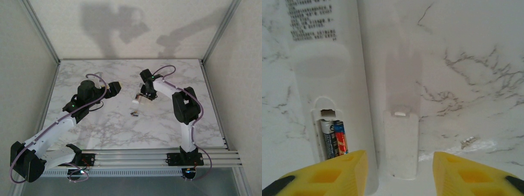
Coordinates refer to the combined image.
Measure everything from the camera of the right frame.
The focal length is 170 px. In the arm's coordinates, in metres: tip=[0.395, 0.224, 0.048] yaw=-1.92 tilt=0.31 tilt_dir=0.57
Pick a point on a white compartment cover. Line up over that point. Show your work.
White compartment cover: pixel (400, 144)
Going straight down, the gripper lands at: (412, 131)
Offset right in the picture: about -0.009 m
Offset up in the picture: about -0.012 m
Picture right, in the arm's axes = (cos(yaw), sin(yaw)) = (cos(-1.92), sin(-1.92)) = (-0.342, -0.940)
Picture up, in the arm's axes = (-sin(yaw), cos(yaw)) = (0.940, -0.342)
Move = offset right * picture right + offset up * picture up = -0.009 * (-0.342, -0.940) + (-0.012) * (0.940, -0.342) = (-0.008, 0.013) m
Target = tip + move = (0.395, 0.224) + (-0.008, 0.013) = (0.387, 0.237) m
Length of the move = sqrt((-0.008)^2 + 0.013^2) = 0.015 m
Lined up before moving (within 0.02 m)? 0.015 < 0.02, so yes
